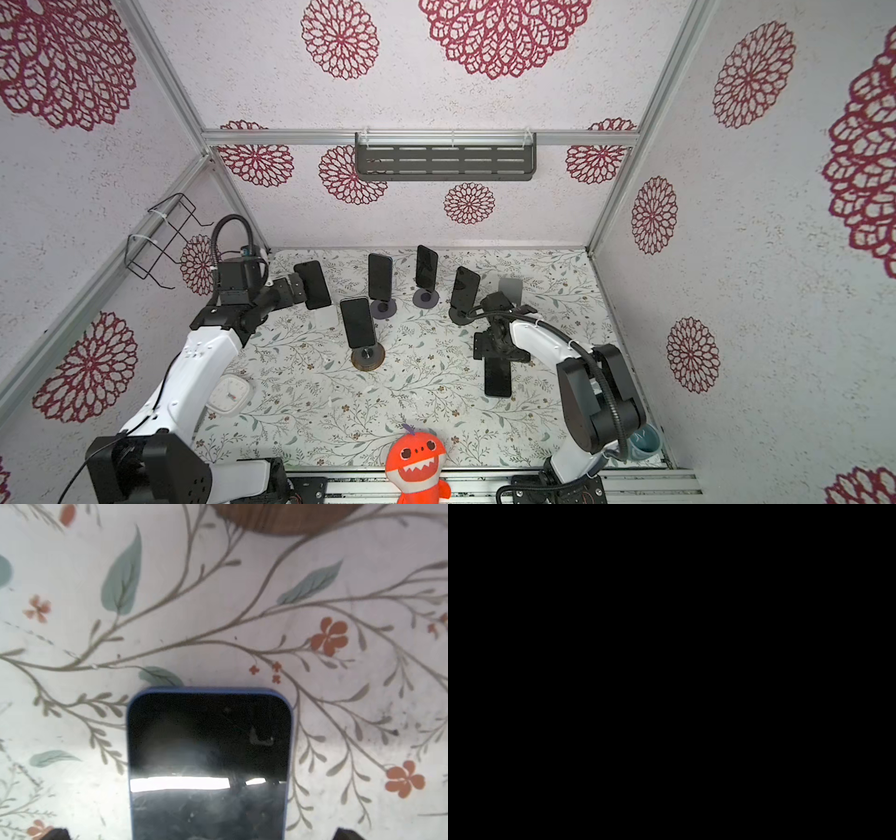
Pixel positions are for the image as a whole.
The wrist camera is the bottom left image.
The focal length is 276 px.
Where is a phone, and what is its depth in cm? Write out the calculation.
Position in the image: (209, 811)
Opposite edges: (131, 814), (286, 814)
Size in the image = 286 - 131 = 155 px
Real size ≈ 7.2 cm
Depth = focal length * real size / size in the image = 276 * 7.2 / 155 = 12.8 cm
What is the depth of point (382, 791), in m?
0.135
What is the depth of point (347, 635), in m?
0.120
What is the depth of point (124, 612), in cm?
11.8
